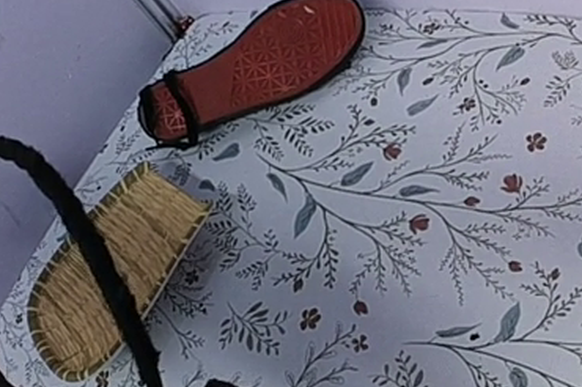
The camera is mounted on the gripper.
Input: Is the shoe located at column 301, row 43's width under 3 cm? Return JSON.
Output: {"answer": false}
Input: How far away does the floral cloth sit from the point where this was shot (centimeters)? Return JSON.
Output: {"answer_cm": 34.3}
Input: wondering how long the shoe located at column 301, row 43 is
(in centimeters) Return JSON.
Output: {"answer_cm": 24.5}
